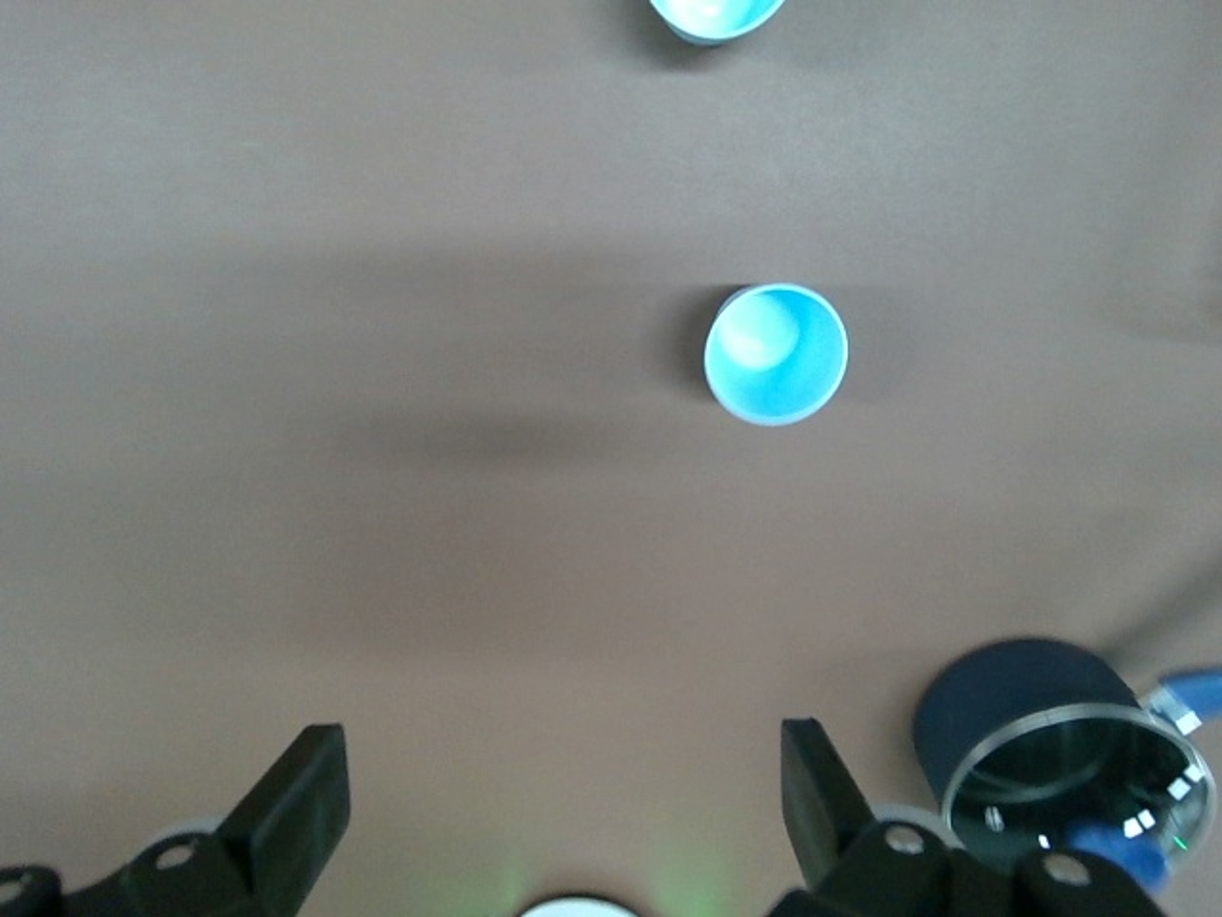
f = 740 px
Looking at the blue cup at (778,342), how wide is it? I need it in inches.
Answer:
3.4 in.
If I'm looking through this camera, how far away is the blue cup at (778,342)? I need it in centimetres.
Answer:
47.1 cm.
